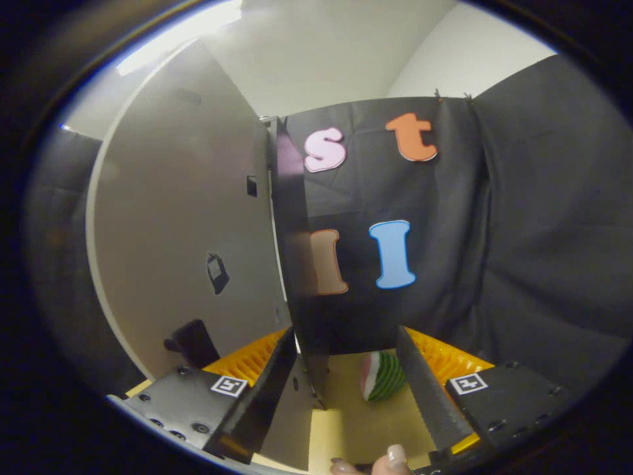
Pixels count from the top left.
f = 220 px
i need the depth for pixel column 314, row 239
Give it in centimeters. 87.5
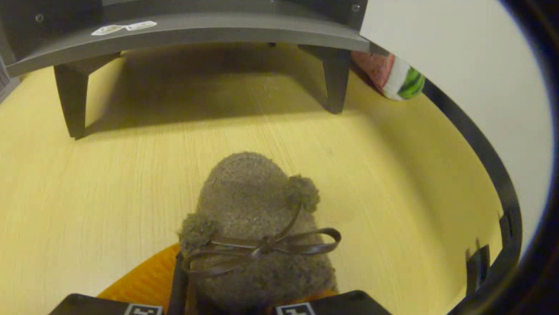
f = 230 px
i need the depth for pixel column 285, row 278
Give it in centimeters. 9.4
